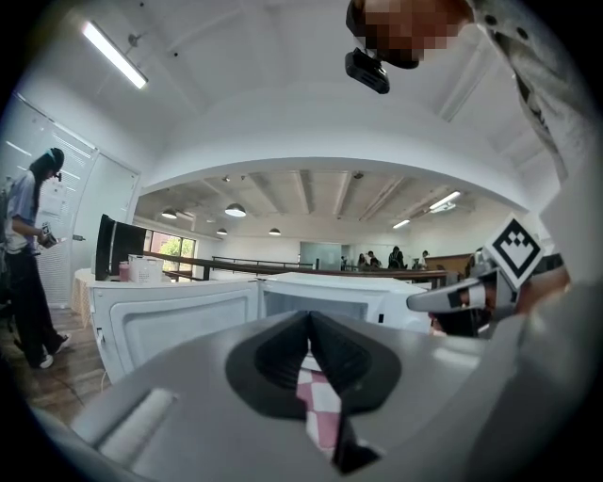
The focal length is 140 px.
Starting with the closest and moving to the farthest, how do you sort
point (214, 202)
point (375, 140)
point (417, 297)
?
point (417, 297), point (375, 140), point (214, 202)

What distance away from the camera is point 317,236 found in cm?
537.8

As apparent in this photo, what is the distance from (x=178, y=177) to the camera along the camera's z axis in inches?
62.84

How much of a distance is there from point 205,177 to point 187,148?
75.3cm

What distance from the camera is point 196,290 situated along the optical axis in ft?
0.70

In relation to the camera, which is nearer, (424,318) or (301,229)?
(424,318)

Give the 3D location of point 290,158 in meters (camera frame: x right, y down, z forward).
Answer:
(-0.138, -0.873, 1.375)

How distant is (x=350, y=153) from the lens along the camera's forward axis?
4.288 feet

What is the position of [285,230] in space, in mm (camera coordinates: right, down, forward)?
(-726, -427, 5477)

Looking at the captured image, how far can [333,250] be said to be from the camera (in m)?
5.33

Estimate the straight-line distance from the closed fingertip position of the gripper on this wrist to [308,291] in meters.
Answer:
0.24

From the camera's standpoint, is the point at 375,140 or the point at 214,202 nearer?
the point at 375,140

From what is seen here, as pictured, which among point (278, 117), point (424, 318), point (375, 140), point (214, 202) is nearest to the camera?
point (424, 318)

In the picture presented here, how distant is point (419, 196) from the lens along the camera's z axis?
3.76m

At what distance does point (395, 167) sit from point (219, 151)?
215.4 cm

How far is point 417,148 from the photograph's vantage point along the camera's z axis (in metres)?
1.25

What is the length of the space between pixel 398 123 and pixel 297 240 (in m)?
4.52

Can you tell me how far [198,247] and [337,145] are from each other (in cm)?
576.2

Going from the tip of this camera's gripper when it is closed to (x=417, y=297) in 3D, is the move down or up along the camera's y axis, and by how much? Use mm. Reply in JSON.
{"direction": "down", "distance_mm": 28}

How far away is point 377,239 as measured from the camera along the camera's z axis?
5.22 metres

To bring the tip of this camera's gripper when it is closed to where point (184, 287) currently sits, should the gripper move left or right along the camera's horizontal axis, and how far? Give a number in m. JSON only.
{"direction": "left", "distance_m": 0.211}

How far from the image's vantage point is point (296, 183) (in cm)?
442.1

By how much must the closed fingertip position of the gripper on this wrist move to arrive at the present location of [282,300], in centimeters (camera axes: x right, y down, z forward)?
(-9.4, 18.6, 43.0)

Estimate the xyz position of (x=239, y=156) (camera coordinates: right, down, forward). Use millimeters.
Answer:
(-754, -999, 1454)

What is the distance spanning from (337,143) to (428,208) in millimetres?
4061

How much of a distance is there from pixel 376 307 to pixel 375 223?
5.80 m
